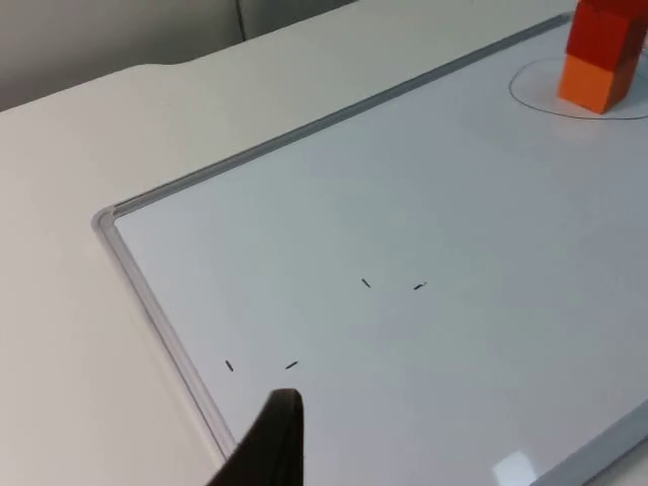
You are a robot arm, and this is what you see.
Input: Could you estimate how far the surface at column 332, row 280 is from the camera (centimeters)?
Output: Roughly 49.1 cm.
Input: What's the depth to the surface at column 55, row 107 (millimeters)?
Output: Roughly 684 mm.
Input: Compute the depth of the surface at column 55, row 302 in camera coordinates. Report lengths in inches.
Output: Roughly 19.7 in.
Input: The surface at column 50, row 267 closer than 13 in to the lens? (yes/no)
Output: No.
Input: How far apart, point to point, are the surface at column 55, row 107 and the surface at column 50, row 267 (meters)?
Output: Roughly 0.242 m.
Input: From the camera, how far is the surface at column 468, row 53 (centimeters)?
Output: Roughly 69.6 cm.
